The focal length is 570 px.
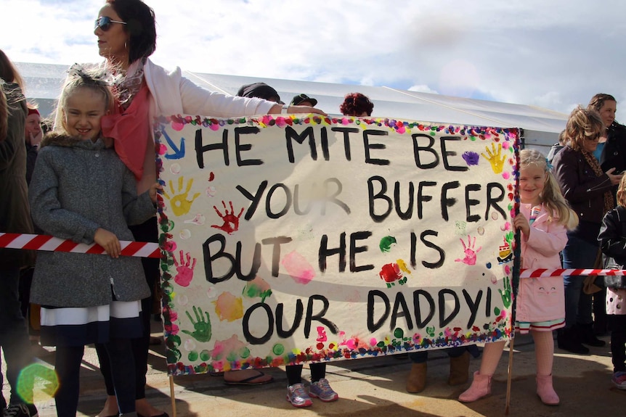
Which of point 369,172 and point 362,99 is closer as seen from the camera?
point 369,172

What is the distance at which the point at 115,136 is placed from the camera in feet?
8.78

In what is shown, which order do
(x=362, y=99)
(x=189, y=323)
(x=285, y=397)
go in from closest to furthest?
(x=189, y=323) < (x=285, y=397) < (x=362, y=99)

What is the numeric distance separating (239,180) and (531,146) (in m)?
7.21

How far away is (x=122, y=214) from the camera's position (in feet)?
8.98

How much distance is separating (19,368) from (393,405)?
6.81 feet

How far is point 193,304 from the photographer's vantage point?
8.76 feet

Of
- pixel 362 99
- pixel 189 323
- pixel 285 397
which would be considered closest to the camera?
pixel 189 323

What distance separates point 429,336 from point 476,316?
32cm

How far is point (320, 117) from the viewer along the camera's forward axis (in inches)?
114

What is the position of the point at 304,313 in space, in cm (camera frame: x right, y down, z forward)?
(-4, 53, 286)

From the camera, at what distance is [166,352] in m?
2.63

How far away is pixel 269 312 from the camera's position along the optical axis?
279 centimetres

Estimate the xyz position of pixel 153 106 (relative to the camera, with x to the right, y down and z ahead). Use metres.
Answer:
(-0.78, -0.50, 2.78)

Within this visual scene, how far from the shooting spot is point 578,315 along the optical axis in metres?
4.95

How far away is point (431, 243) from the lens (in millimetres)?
3121

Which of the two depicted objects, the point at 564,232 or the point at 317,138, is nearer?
the point at 317,138

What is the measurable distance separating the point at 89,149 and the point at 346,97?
108 inches

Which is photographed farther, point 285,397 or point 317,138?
point 285,397

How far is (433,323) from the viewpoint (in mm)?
3104

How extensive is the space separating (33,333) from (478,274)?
345 cm

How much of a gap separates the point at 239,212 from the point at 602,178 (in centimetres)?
335

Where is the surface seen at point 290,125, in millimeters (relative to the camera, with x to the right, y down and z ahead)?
(-114, -418, 2852)
